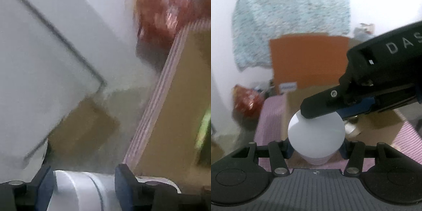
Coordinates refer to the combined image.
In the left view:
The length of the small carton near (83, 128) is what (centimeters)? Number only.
32.3

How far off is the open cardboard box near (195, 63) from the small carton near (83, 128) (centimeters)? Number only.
89.1

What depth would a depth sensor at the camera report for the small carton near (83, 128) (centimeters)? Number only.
120.5

